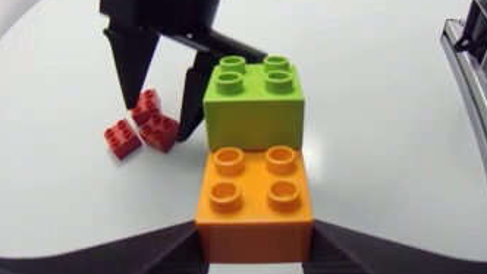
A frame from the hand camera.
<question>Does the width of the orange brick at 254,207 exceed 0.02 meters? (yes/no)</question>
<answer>Yes</answer>
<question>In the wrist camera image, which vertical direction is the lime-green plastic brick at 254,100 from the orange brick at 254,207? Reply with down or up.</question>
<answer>Up</answer>
